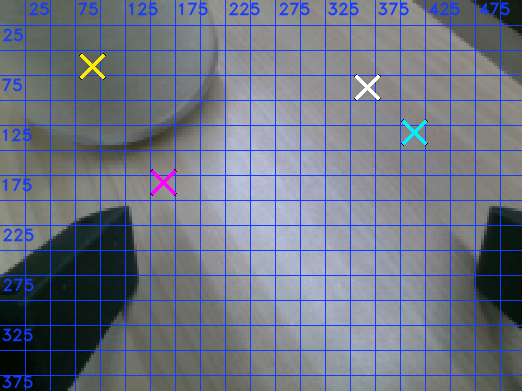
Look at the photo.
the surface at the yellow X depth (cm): 13
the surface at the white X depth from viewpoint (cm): 17
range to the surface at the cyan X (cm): 16
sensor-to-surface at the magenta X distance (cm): 15
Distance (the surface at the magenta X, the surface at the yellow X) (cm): 5
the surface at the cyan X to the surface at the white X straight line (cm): 3
